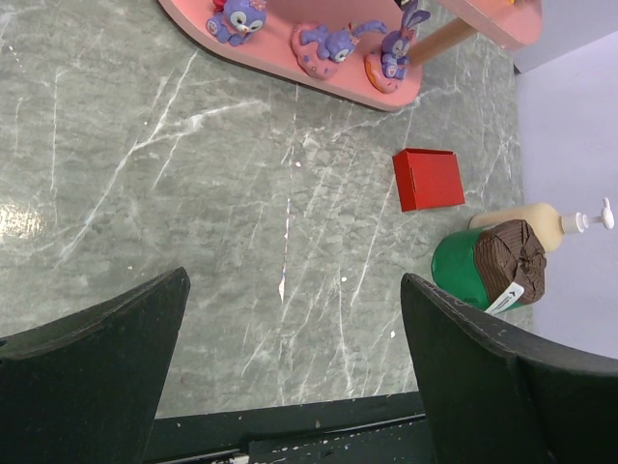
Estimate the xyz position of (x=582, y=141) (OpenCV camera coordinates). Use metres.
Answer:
(0.564, -0.190, 0.766)

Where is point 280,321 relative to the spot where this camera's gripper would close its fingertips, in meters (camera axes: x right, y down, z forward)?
(-0.022, 0.070, 0.234)

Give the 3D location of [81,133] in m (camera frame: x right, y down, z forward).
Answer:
(-0.179, -0.080, 0.296)

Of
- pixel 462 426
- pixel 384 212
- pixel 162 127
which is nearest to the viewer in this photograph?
pixel 462 426

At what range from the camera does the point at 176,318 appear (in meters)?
0.139

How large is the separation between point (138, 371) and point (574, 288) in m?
0.852

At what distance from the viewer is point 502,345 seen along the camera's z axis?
7.8 cm

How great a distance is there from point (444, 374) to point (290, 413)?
32.9 cm

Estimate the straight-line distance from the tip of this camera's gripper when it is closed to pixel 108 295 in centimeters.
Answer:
20.9

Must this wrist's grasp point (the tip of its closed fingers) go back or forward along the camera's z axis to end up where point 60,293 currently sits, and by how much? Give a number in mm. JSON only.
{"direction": "forward", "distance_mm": 124}

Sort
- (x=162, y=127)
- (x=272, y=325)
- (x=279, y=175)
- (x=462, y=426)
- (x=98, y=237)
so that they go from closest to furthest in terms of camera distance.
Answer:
(x=462, y=426) → (x=98, y=237) → (x=162, y=127) → (x=272, y=325) → (x=279, y=175)

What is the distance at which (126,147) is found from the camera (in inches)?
12.42

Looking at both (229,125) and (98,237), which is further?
(229,125)

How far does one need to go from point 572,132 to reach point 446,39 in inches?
18.78

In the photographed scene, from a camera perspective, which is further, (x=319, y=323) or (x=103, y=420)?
(x=319, y=323)

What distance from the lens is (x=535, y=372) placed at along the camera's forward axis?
0.198 feet

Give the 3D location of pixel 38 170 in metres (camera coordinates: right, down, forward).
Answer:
(-0.198, -0.047, 0.275)

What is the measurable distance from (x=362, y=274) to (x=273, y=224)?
13.7 centimetres

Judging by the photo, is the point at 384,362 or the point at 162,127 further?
the point at 384,362

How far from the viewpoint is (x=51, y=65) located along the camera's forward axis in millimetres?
290

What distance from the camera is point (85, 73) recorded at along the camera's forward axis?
0.304m

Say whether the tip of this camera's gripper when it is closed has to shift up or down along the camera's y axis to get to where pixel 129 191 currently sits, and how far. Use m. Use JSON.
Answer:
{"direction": "up", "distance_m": 0.053}

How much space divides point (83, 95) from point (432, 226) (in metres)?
0.467

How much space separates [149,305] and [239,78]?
33.7cm

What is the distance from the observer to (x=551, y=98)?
830 mm

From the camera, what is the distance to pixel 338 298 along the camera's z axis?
1.429 ft

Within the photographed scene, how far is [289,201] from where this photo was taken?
1.352 feet
